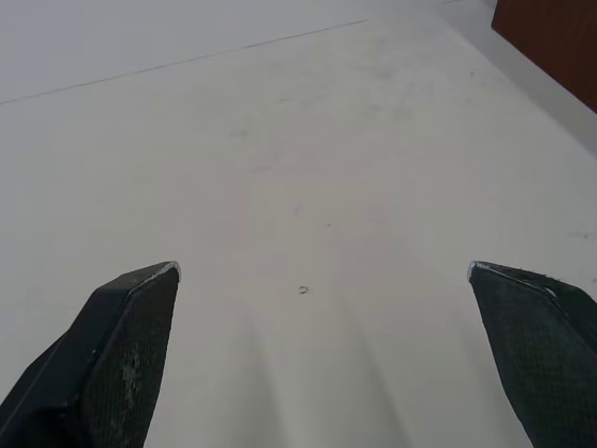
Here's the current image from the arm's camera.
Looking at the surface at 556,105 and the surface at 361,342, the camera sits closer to the surface at 361,342.
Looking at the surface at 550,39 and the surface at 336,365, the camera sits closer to the surface at 336,365.
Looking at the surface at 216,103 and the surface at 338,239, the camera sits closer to the surface at 338,239.
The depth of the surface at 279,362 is 145mm.
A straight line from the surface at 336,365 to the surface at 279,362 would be 20mm long.
